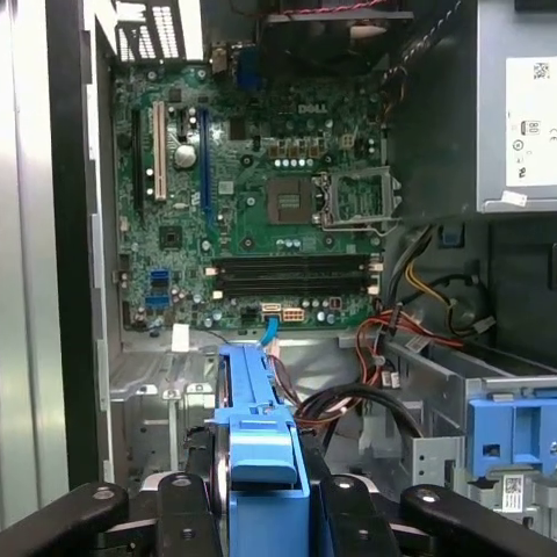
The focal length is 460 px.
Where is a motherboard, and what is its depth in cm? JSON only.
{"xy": [257, 196], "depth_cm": 41.9}
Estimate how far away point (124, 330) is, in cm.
43.1
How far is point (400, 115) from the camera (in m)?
0.392
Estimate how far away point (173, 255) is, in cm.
42.2
